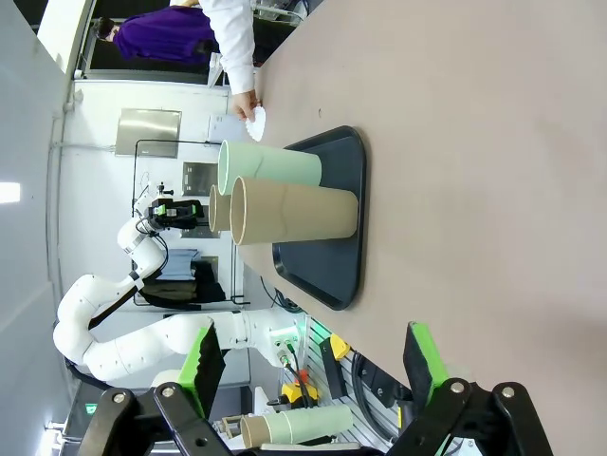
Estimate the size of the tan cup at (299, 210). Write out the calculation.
Actual size: about 16.8 cm
Endpoints: (230, 210), (357, 210)
Size in pixels = 357 - 230 = 127 px
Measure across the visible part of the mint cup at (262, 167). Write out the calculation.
Actual size: about 16.9 cm
Endpoints: (218, 167), (321, 167)
Size in pixels = 321 - 218 = 103 px
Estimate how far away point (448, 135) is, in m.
0.309
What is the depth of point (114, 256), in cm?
377.9
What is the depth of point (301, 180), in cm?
54.0
